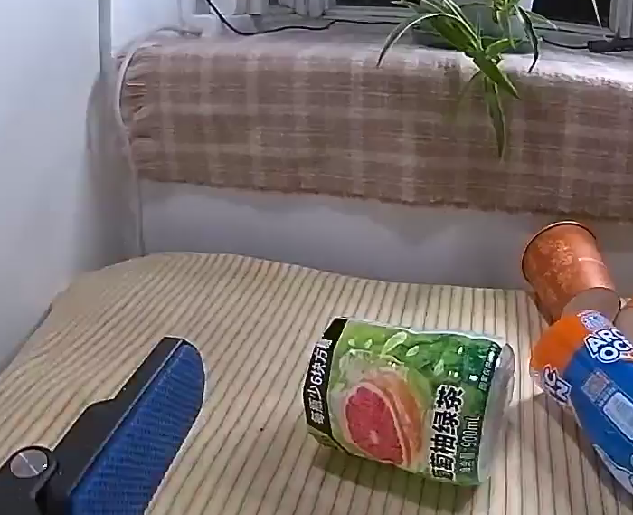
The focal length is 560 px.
From this vantage point, how far off is the blue-and-orange bottle at (617, 405)?
Answer: 266 mm.
From this vantage point, how far off is the green grapefruit-tea bottle at (409, 400)?
Answer: 265 mm.
From this vantage point, how far off is the surface at (304, 294)?
Answer: 489 mm.
From this vantage point, how far off is the surface at (467, 92)?
Answer: 454 mm.
From this vantage point, how far off is the surface at (114, 123)?
Answer: 550 mm.
